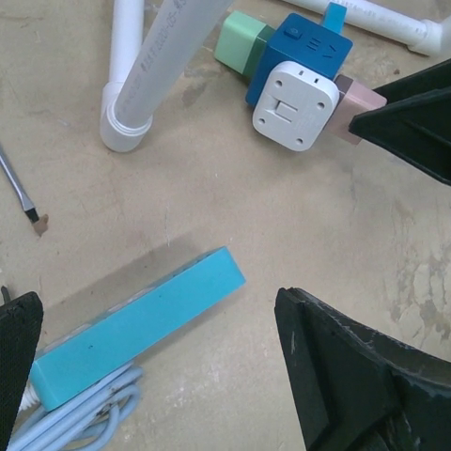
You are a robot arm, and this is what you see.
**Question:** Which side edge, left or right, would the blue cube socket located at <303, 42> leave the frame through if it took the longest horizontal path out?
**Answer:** left

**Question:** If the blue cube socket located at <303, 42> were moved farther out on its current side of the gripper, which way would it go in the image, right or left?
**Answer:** right

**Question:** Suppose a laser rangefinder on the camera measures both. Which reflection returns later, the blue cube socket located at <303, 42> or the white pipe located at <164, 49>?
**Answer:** the blue cube socket

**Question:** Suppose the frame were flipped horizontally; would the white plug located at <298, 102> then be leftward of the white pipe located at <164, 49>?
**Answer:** yes

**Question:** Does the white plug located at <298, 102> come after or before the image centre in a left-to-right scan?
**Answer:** after

